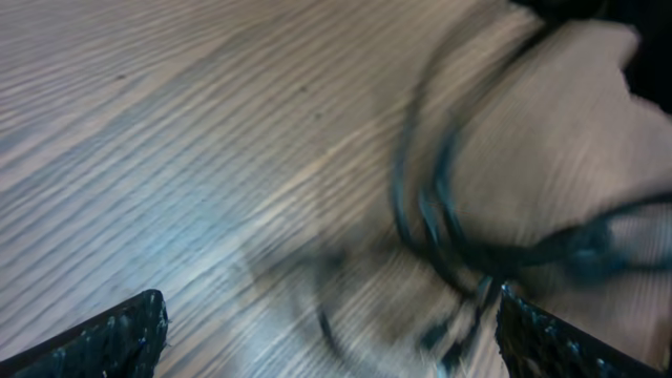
direct distance the surface at (501,286)–the surface at (443,109) (inches)	7
viewer distance to the surface at (443,109) (inches)	13
camera-to-surface at (347,103) distance (inches)	11
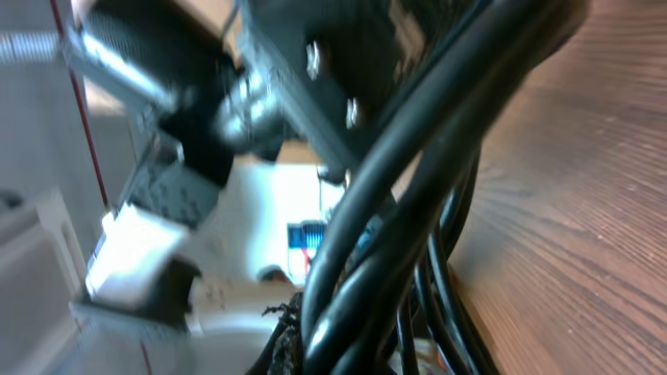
direct distance the surface at (102,81)–the surface at (163,219) (inches)	4
viewer distance to the surface at (52,116) (inches)	105
camera-to-surface at (600,191) distance (inches)	9
